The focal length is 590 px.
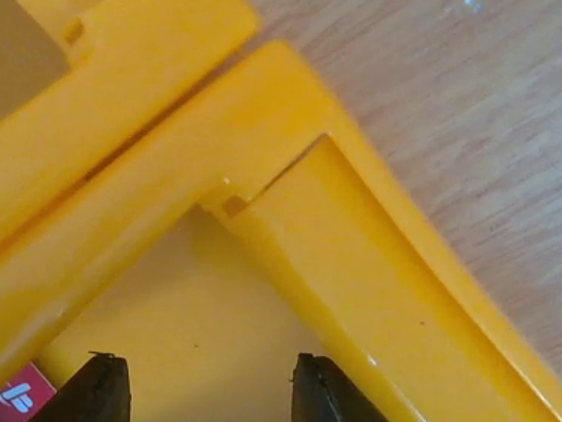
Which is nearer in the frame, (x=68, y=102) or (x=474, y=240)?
(x=68, y=102)

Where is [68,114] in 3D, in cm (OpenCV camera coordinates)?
(-2.6, -1.2, 7.0)

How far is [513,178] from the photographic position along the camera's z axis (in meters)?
0.121

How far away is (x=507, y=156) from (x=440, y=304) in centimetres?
4.2

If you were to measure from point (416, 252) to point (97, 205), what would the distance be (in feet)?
0.157

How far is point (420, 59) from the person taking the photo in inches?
4.50

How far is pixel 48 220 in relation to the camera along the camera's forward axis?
6.8 centimetres

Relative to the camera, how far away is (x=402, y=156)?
12.0cm

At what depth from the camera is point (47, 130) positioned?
0.068 meters

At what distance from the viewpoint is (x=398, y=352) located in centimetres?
8.9

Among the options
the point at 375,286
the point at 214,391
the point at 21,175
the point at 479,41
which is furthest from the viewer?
the point at 214,391

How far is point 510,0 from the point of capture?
0.362ft

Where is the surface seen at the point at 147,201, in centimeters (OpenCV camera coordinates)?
(-1.7, -0.1, 7.3)

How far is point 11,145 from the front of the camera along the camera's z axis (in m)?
0.066

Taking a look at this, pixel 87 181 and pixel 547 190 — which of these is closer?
pixel 87 181

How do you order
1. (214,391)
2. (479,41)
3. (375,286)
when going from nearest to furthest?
(375,286) < (479,41) < (214,391)

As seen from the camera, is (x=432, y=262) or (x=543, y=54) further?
(x=543, y=54)

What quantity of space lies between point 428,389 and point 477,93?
0.188 ft

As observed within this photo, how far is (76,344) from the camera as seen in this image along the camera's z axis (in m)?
0.134

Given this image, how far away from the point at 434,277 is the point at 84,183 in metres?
0.053

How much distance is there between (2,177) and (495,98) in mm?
91

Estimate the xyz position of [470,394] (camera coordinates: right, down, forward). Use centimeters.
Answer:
(2.8, 2.7, 9.3)
